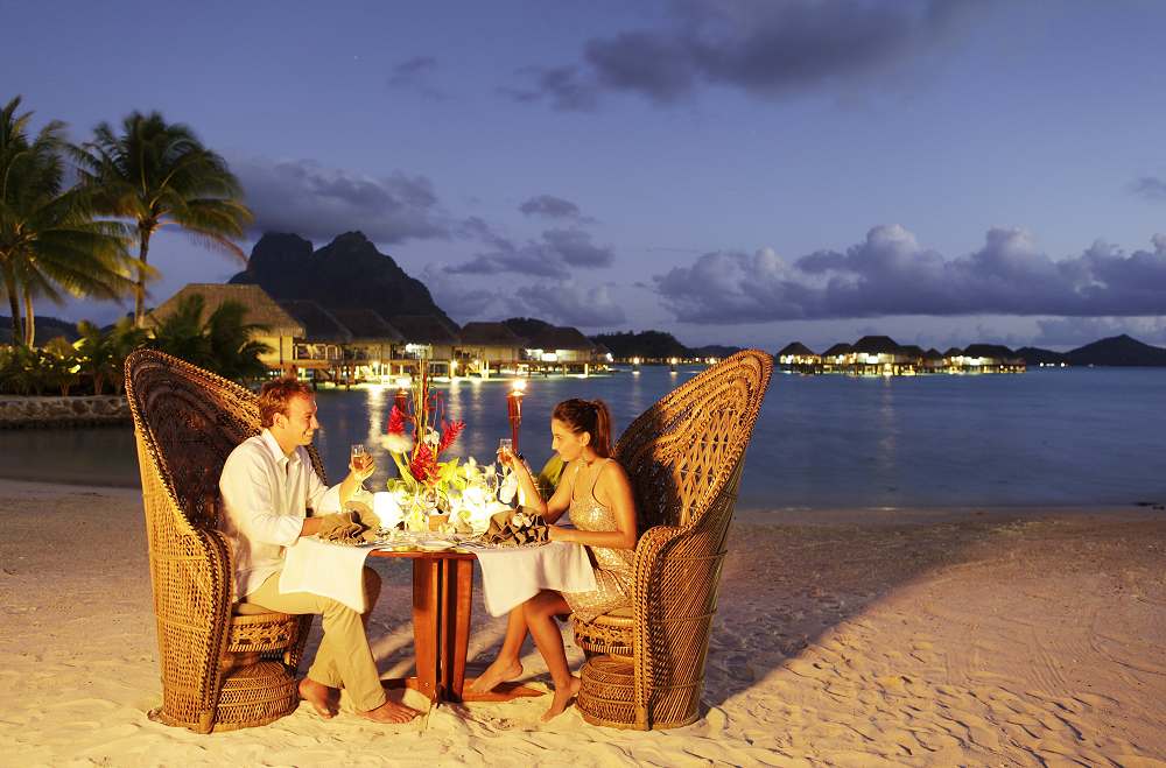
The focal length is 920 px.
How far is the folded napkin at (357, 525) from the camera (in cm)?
298.0
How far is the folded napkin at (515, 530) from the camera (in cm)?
306.4
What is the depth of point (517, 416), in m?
3.470
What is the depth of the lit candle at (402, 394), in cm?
341.8
